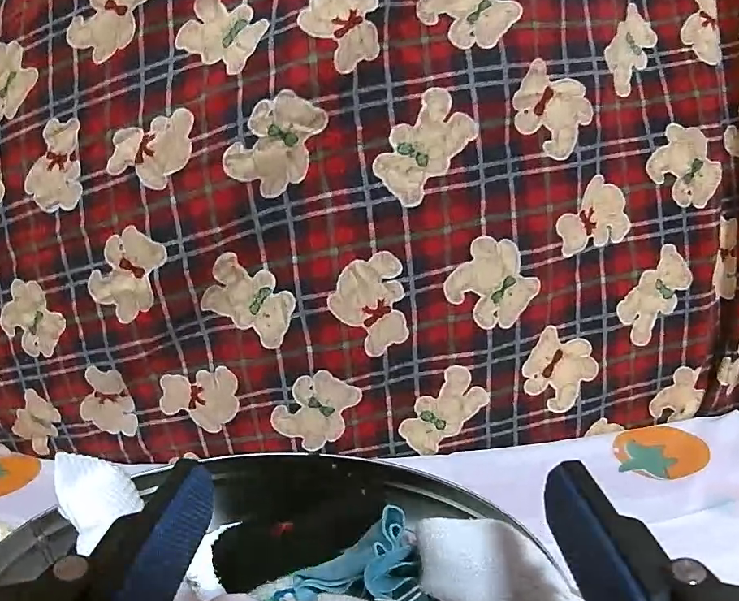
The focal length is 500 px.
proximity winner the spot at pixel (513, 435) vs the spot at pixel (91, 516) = The spot at pixel (91, 516).
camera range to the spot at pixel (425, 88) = 32.7 cm.
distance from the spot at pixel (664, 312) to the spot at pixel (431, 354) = 20.9 cm.
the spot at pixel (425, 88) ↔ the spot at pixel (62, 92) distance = 28.1 cm.
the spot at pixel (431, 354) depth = 38.2 cm.
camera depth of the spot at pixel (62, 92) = 31.4 cm.
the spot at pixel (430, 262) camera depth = 36.1 cm.
